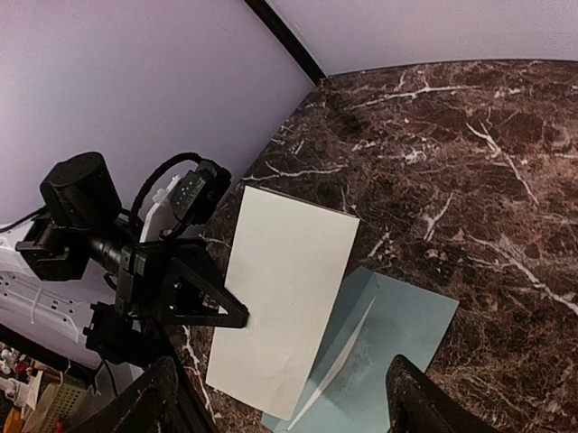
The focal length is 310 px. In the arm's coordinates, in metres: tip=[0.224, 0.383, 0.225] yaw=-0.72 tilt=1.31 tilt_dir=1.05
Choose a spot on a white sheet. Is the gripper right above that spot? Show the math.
White sheet: at (292, 244)
Spot straight below the gripper: (424, 416)
Offset right in the image ≈ -0.029 m
Offset up in the image ≈ 0.107 m
Image right, in the arm's axes = (cos(yaw), sin(yaw)) = (cos(-0.72), sin(-0.72)) = (0.752, -0.659)
Image up, in the arm's axes = (-sin(yaw), cos(yaw)) = (0.659, 0.752)
Move = offset right * image right + offset up * image up = -0.029 * (0.752, -0.659) + 0.107 * (0.659, 0.752) = (0.049, 0.100) m
Goal = tip + move = (0.224, 0.383) + (0.049, 0.100) = (0.273, 0.483) m
Distance to move = sqrt(0.049^2 + 0.100^2) = 0.111 m
Lined up (within 0.02 m)? 0.111 >= 0.02, so no
